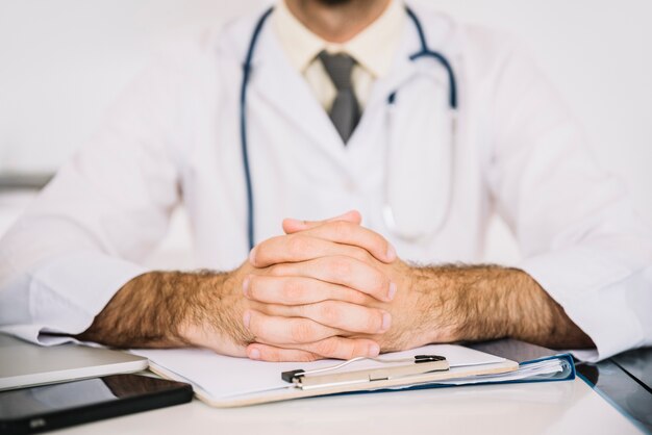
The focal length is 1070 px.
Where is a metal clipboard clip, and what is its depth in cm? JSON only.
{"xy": [365, 374], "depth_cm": 60.1}
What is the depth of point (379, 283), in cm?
68.5
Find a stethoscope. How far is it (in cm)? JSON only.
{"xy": [390, 102], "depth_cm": 99.2}
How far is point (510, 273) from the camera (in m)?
0.75
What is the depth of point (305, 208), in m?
0.98
